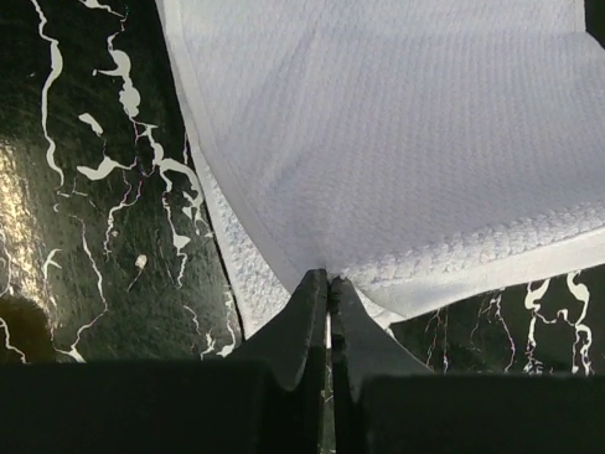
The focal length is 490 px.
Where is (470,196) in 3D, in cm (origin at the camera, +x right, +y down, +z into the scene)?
(6.6, -1.2, 18.5)

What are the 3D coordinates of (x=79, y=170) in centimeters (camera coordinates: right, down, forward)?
(-9.9, -2.5, 22.2)

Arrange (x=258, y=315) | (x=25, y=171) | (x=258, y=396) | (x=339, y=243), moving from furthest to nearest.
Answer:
1. (x=258, y=315)
2. (x=25, y=171)
3. (x=339, y=243)
4. (x=258, y=396)

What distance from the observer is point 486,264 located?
15.8 cm

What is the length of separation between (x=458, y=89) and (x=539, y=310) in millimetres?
194

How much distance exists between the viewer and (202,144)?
225 millimetres

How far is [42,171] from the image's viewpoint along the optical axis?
0.714 feet

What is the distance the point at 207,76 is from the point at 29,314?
13.8 centimetres

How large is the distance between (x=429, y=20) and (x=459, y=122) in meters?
0.064

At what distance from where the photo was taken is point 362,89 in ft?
0.766

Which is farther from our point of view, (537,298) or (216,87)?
(537,298)

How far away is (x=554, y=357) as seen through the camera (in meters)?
0.363

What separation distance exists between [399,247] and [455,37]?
152mm

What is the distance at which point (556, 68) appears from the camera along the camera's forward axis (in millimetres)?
254

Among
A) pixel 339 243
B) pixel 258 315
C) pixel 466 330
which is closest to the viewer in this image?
pixel 339 243

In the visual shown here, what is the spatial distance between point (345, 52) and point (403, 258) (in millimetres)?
127

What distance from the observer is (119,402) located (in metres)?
0.033

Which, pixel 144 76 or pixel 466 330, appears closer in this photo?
pixel 144 76

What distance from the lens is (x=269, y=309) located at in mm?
263

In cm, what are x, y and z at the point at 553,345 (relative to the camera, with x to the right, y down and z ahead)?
(19.4, 9.2, 35.9)

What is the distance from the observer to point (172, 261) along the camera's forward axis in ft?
0.810

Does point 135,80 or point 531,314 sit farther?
point 531,314

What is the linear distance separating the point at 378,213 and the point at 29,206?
0.507 ft
